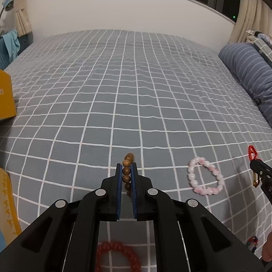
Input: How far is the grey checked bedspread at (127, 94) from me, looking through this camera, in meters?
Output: 0.297
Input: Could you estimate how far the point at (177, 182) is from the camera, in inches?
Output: 6.9
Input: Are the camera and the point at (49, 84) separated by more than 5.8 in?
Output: yes
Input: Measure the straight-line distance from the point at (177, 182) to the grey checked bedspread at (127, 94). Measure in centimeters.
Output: 22.3
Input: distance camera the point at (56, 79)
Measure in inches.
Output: 12.8
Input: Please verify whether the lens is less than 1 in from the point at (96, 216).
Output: no
